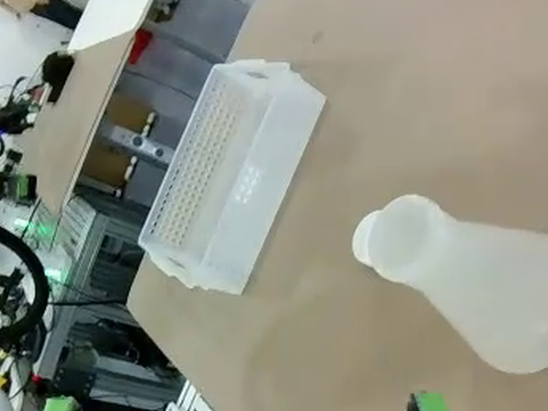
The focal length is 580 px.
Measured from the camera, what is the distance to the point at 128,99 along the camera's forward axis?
3841 mm

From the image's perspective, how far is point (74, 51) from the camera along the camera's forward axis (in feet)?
7.803

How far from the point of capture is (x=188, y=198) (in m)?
0.852

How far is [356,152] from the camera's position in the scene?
62.9cm

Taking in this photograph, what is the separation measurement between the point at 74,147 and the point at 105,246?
1.419ft

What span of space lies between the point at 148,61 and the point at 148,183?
0.937m

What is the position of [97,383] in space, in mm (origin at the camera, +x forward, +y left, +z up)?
(2027, 658, -665)

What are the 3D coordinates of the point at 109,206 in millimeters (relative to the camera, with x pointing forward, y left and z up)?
(2016, 590, 1)

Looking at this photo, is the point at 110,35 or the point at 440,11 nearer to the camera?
the point at 440,11

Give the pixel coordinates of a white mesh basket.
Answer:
(233, 176)

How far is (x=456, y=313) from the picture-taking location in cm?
32.9

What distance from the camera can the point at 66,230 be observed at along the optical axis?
1.965m

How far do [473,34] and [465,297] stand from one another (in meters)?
0.338

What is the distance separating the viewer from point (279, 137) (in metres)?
0.672

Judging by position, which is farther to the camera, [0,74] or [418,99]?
[0,74]

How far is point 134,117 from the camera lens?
375.9cm

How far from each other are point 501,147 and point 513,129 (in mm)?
19

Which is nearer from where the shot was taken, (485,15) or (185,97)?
(485,15)
